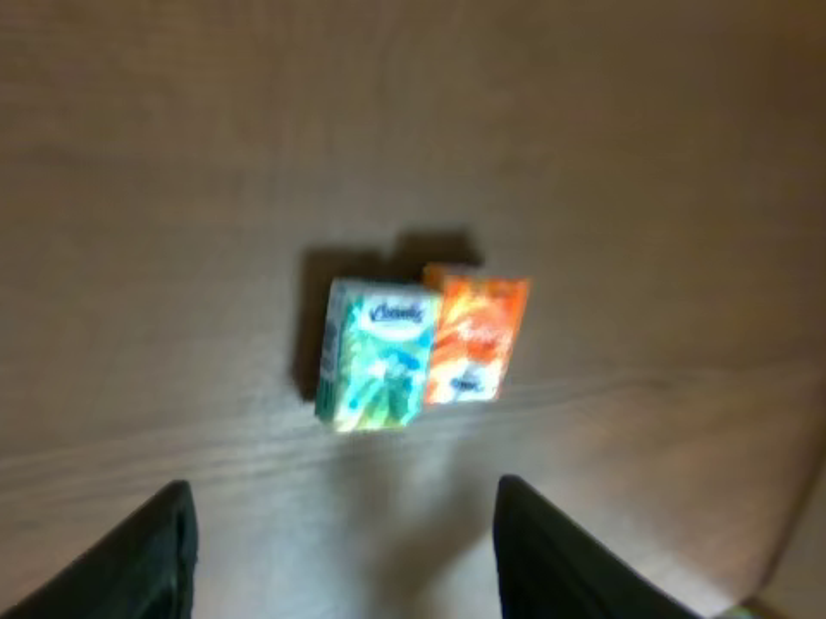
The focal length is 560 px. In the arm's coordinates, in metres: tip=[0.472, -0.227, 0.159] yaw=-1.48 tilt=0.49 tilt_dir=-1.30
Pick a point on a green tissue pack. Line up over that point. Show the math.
Green tissue pack: pixel (379, 320)
Where the gripper would land: (160, 259)
Offset right in the picture: about 0.091 m
Offset up in the picture: about -0.033 m
Picture right, in the arm's axes = (cos(yaw), sin(yaw)) = (cos(-1.48), sin(-1.48)) = (0.091, -0.996)
Picture up, in the arm's axes = (-sin(yaw), cos(yaw)) = (0.996, 0.091)
Move = offset right * picture right + offset up * picture up = 0.091 * (0.091, -0.996) + (-0.033) * (0.996, 0.091) = (-0.025, -0.094) m
New position = tip + move = (0.472, -0.227) + (-0.025, -0.094) = (0.447, -0.321) m
Length of the move = sqrt((-0.025)^2 + (-0.094)^2) = 0.097 m
Lined up before the move (within 0.02 m)? 0.097 >= 0.02, so no
